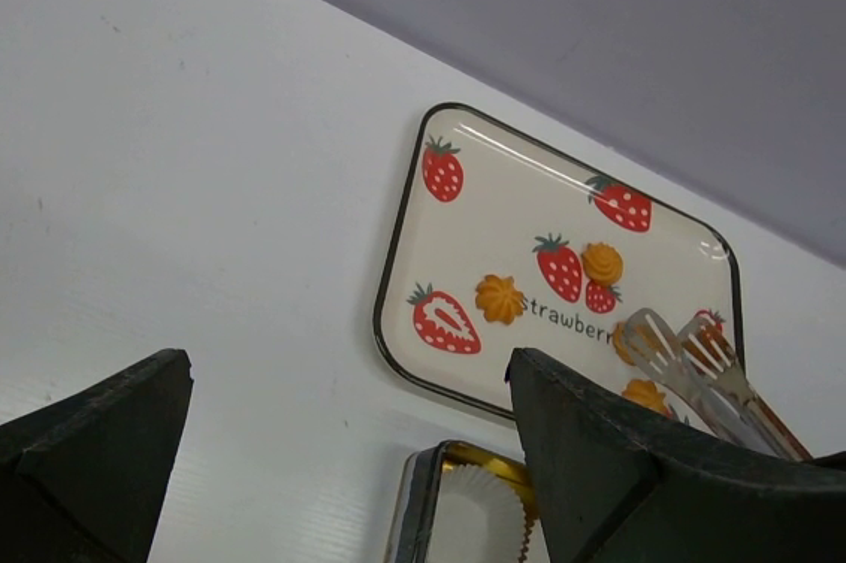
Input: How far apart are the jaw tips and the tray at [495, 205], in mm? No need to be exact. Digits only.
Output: 383
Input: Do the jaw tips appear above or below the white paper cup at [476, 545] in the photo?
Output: above
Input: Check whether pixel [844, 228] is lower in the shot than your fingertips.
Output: no
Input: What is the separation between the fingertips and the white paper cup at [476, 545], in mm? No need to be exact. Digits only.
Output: 287
